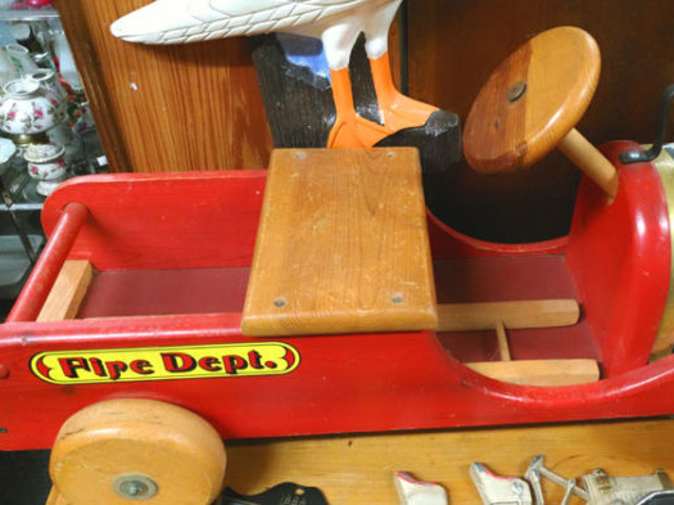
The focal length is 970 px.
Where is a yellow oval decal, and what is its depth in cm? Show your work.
Pixel: (164, 363)
Edge pixels: (31, 368), (298, 357)
Span in the image = √((298 − 31)² + (368 − 357)²) = 267 px
True span ≈ 19.7 cm
Depth = focal length × true span ÷ span in the image = 970 × 19.7 ÷ 267 = 71.6 cm
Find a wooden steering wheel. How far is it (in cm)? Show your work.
Pixel: (538, 108)
Edge pixels: (496, 172), (587, 34)
Span in the image = √((587 − 496)² + (172 − 34)²) = 165 px
True span ≈ 12.8 cm
Depth = focal length × true span ÷ span in the image = 970 × 12.8 ÷ 165 = 75.2 cm
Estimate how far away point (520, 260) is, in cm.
98.1
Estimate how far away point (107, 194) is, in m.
0.851
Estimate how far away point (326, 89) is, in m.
0.829
